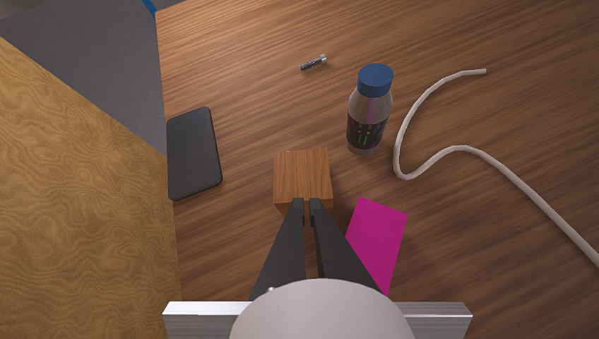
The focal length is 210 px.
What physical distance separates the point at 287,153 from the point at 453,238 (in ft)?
0.62

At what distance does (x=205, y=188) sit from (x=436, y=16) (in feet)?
1.58

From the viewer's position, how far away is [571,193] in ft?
0.69

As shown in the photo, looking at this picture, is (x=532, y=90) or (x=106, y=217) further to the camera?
(x=106, y=217)

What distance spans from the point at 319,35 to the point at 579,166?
0.40m

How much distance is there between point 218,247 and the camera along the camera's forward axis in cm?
24.0

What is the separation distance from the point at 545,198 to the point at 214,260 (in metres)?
0.35

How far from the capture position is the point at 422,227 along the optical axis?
0.714ft

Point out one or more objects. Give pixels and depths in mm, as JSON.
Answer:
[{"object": "phone", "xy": [191, 155], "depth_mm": 299}, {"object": "block", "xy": [301, 179], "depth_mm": 202}, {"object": "bottle", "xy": [369, 109], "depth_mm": 199}, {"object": "bolt", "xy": [314, 63], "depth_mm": 348}]

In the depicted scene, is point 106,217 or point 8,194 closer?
point 8,194

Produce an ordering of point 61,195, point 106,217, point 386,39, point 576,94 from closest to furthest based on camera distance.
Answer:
point 576,94
point 386,39
point 61,195
point 106,217

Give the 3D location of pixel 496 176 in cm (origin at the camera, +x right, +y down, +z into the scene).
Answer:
(21.6, 0.8, 23.0)

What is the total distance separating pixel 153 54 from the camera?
1866 millimetres

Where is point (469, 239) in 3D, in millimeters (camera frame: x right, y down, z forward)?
(168, 69, 207)

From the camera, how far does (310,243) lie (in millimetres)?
227

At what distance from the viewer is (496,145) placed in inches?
9.69

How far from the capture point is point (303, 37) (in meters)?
0.40

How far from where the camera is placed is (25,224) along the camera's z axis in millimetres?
398
